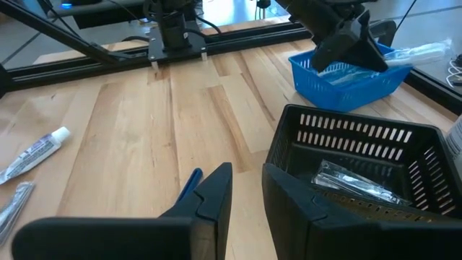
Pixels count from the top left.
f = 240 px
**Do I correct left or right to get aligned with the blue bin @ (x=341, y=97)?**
Right

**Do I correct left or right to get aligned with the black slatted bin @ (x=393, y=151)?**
Right

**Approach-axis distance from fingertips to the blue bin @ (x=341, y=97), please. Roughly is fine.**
About 22 centimetres

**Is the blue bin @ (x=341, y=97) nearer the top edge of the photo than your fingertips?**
Yes

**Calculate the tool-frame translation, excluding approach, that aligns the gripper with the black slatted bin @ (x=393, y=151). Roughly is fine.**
Right: 17 centimetres, down: 6 centimetres

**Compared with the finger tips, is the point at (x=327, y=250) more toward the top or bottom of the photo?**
Bottom

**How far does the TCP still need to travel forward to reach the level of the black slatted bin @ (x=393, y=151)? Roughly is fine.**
About 14 centimetres

